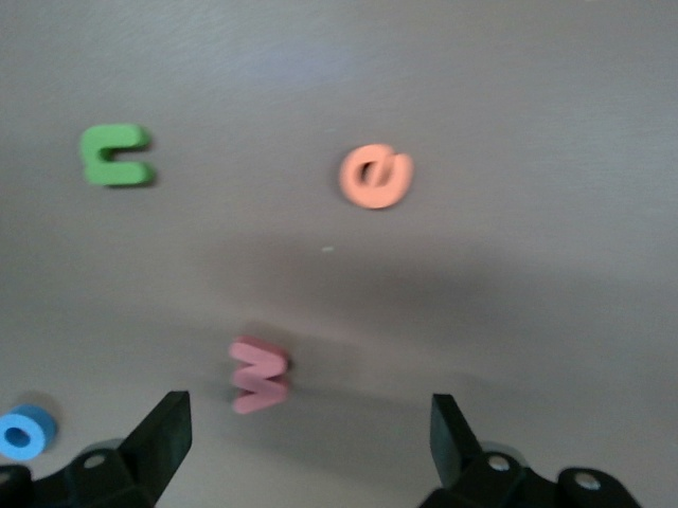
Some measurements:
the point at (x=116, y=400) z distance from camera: 0.194 meters
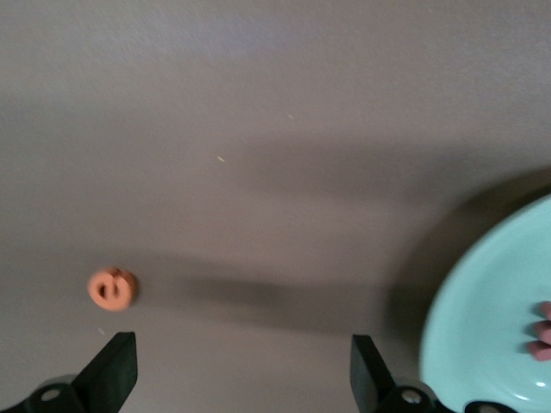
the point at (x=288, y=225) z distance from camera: 0.208 meters
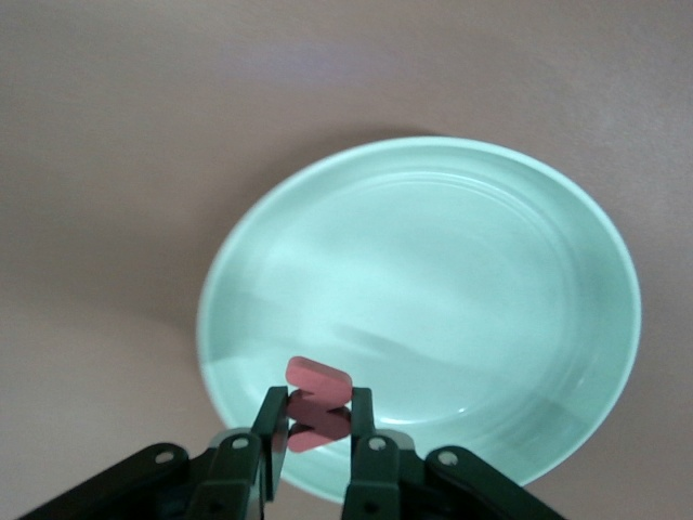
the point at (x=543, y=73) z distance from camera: 0.171 meters
